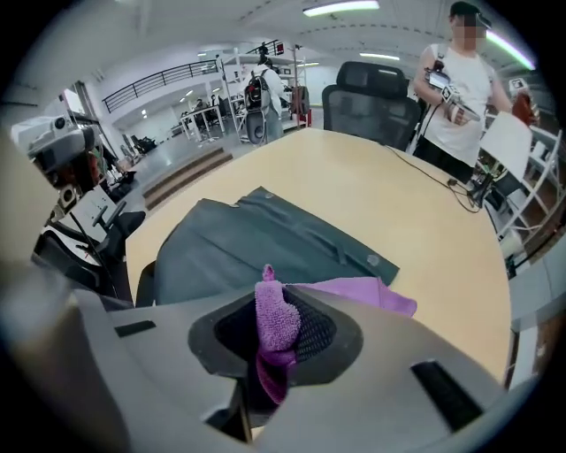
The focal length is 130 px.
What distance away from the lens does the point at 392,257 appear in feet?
0.59

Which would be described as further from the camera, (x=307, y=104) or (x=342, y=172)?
(x=307, y=104)

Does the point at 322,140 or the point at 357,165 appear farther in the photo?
the point at 322,140

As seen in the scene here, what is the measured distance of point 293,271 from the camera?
0.518 feet

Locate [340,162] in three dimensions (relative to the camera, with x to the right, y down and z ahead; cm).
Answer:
(19.2, -19.7, 39.0)

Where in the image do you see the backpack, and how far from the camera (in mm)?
[248,243], 177 mm

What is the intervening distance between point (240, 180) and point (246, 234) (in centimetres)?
23.4

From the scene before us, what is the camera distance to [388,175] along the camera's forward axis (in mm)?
330

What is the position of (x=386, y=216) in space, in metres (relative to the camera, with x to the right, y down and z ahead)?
(0.221, -0.015, 0.235)

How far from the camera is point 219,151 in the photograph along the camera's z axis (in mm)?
2356

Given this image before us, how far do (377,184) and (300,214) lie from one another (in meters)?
0.24

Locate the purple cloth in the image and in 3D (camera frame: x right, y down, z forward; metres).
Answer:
(278, 323), at (-0.001, 0.064, 0.073)

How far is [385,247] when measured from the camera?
0.19 meters

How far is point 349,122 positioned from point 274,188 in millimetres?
651

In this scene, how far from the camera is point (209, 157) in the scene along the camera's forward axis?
2.24m

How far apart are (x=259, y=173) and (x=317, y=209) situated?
21.4cm

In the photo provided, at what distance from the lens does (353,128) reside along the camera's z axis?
582 millimetres

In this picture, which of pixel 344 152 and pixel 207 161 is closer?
pixel 344 152

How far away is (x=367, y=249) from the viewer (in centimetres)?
18.1
